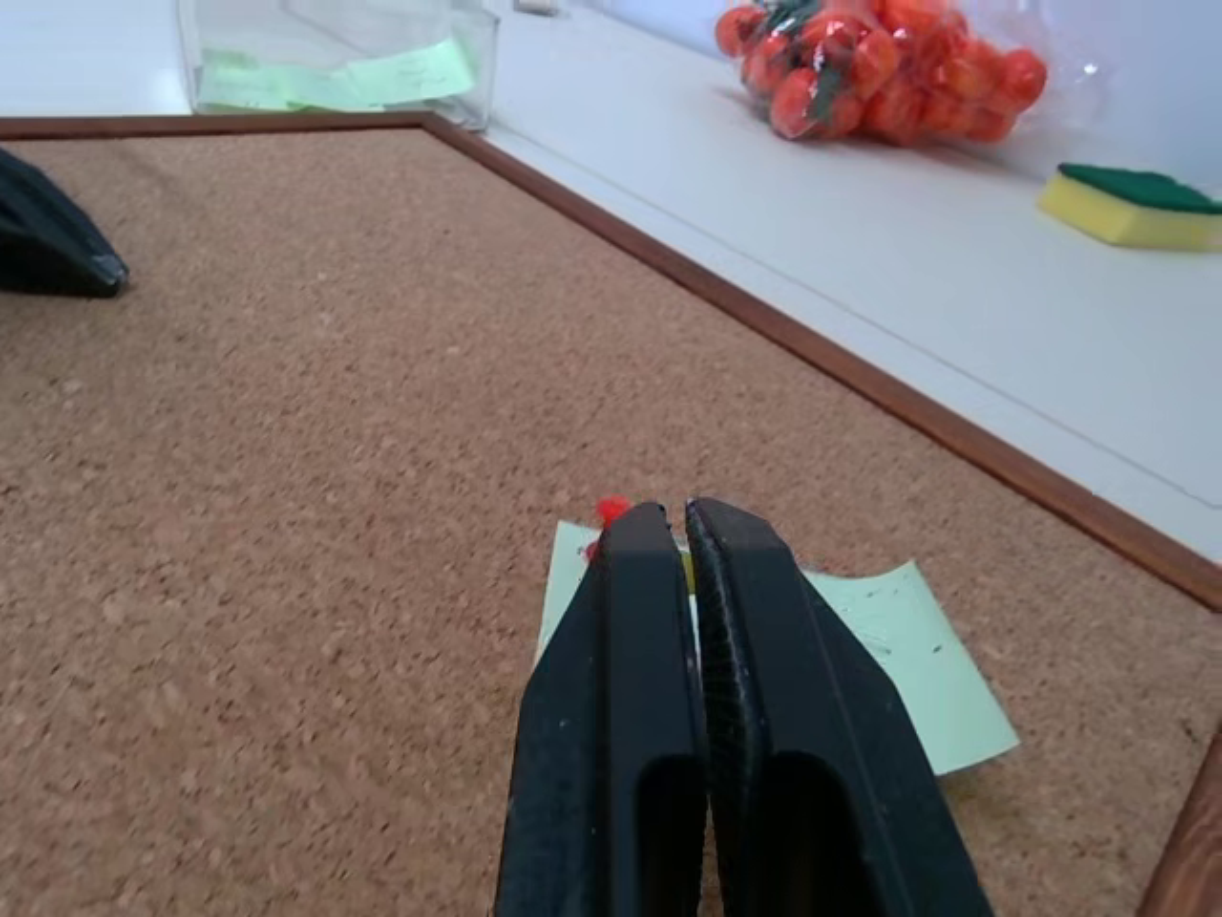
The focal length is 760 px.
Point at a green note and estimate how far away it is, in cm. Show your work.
Position in the image: (434, 71)
Endpoints: (359, 89), (468, 63)
Span in the image = sqrt((468 - 359)^2 + (89 - 63)^2) = 112 px
True span: about 6.0 cm
Depth = focal length * true span / span in the image = 760 * 6.0 / 112 = 40.7 cm
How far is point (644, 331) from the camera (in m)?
0.226
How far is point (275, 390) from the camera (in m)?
0.167
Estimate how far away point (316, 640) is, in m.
0.118
